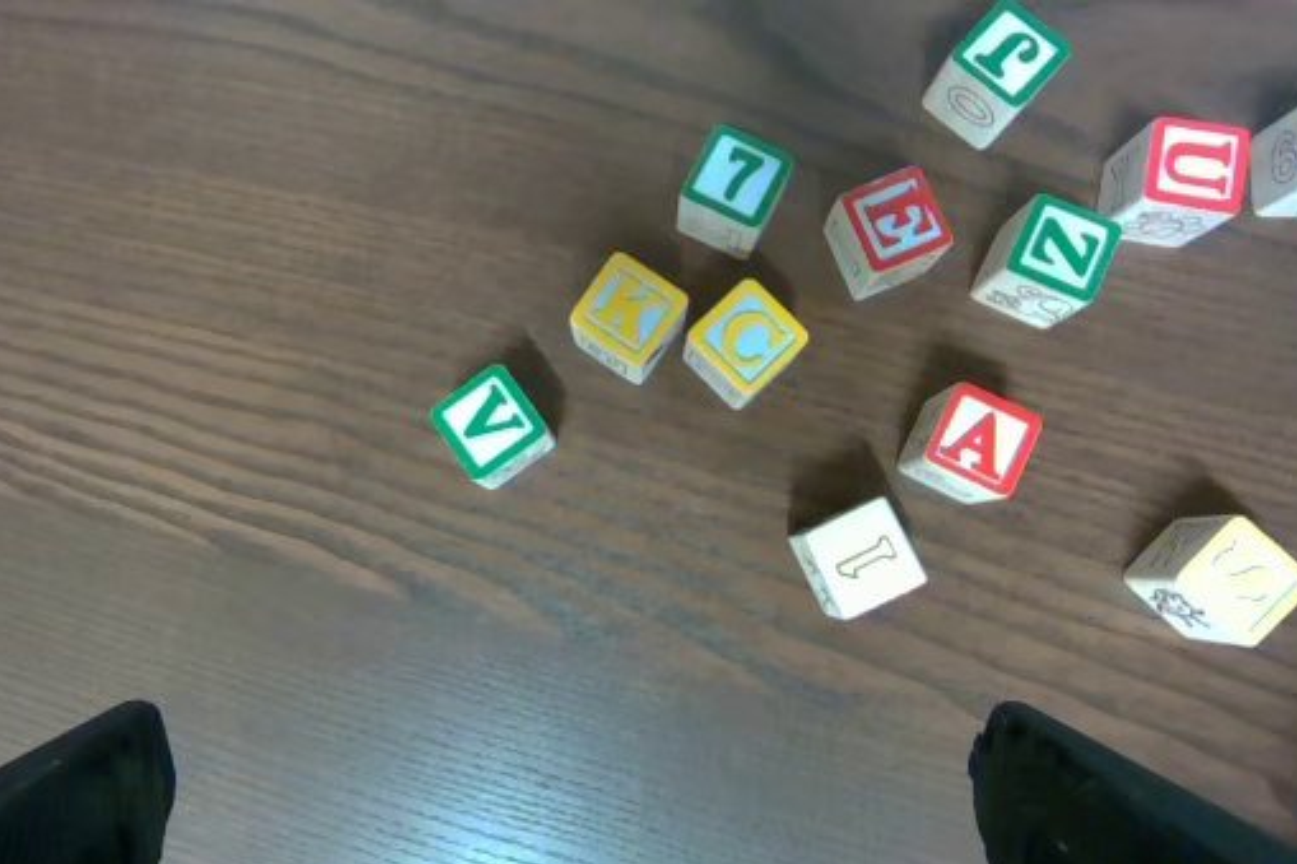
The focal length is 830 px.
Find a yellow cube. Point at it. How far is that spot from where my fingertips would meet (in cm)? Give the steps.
Where the fingertips would meet: pixel (556, 753), depth ~ 9.5 cm
Yellow cube: pixel (628, 314), depth ~ 27.7 cm
Forward = object depth - fingertip depth = 27.7 - 9.5 = 18.2 cm
Right of the fingertips ~ 2.2 cm
Down from the fingertips ~ -8.2 cm
Total distance = sqrt(forward**2 + right**2 + down**2) = sqrt(18.2**2 + 2.2**2 + (-8.2)**2) = 20.1 cm
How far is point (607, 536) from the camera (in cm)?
29.9
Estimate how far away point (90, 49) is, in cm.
34.2
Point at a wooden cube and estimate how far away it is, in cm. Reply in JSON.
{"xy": [890, 233], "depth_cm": 27.3}
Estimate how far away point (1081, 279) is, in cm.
26.6
